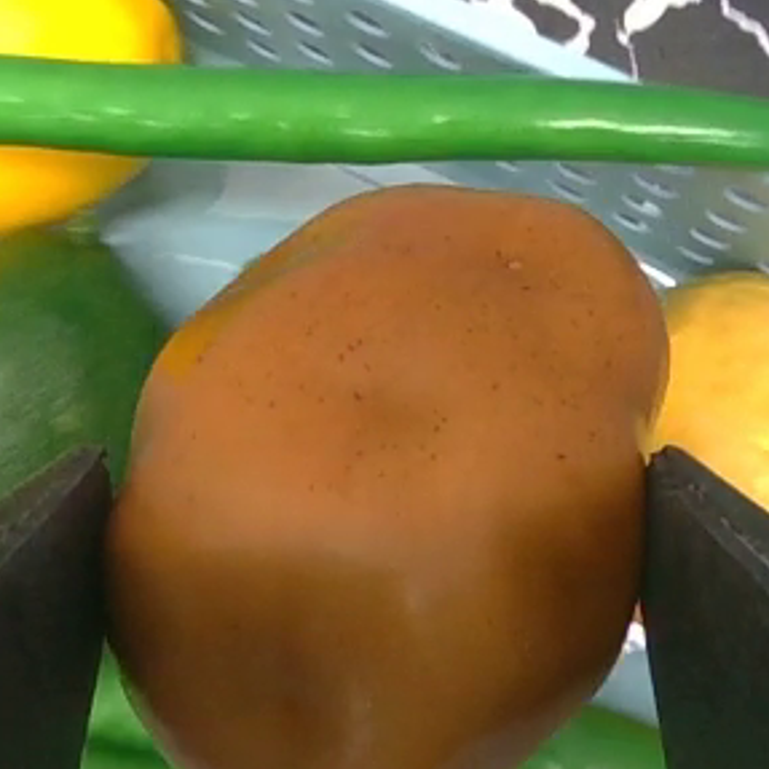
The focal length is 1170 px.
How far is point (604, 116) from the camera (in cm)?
18.3
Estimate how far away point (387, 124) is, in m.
0.19
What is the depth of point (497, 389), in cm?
12.4
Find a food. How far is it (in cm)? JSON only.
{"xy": [376, 513], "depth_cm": 11.5}
